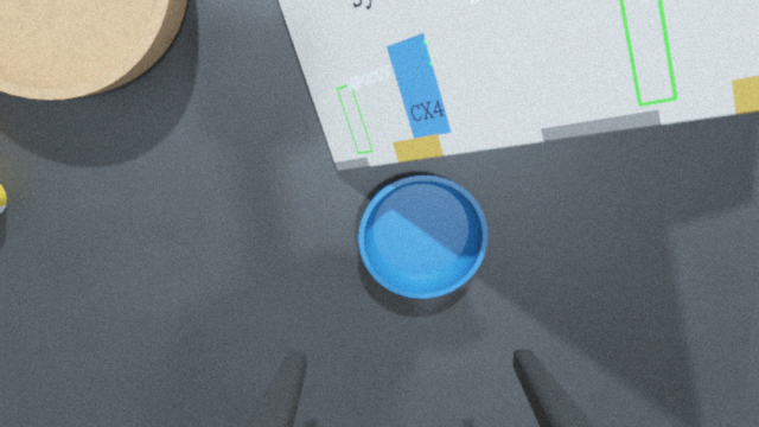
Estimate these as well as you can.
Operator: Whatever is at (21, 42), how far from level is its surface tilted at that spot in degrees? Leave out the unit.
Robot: 0
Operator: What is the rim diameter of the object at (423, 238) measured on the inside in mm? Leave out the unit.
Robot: 47
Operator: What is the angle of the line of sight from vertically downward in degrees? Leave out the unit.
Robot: 15
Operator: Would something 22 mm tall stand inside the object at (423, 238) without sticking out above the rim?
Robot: no
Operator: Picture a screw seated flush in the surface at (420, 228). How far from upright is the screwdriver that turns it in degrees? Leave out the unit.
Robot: 0
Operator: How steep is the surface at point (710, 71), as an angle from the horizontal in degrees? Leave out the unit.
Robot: 43
